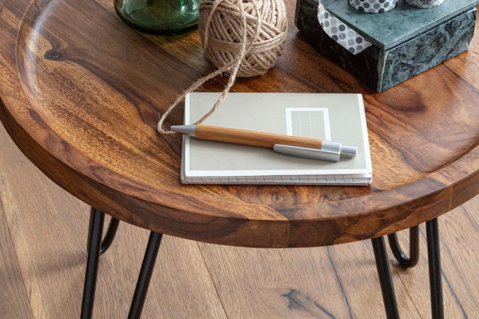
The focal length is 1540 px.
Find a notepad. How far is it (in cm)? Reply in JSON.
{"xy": [281, 121], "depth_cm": 120.7}
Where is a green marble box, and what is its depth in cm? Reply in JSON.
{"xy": [390, 31], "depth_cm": 122.0}
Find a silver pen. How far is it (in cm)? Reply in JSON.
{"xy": [270, 141], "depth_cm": 118.4}
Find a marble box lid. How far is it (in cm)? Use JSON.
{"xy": [396, 18], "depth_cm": 123.1}
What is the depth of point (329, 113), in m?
1.215
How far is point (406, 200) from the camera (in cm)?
114.5
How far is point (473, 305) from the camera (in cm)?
155.7
